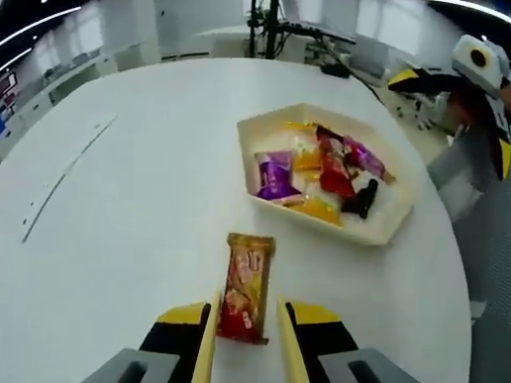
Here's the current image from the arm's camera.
Input: Turn the picture a quarter turn counterclockwise: would the white worktop near (111, 228) be below or above the orange-wrapped snack bar near (246, 287)?
Output: below
Input: Tap the white worktop near (111, 228) on its side nearest the orange-wrapped snack bar near (246, 287). Does it scoot right or left as the camera sees it?
Output: left
Input: If this image were displayed mirrored, would the part of the cream six-sided tray near (378, 233) show up on the left or right half?
Output: left
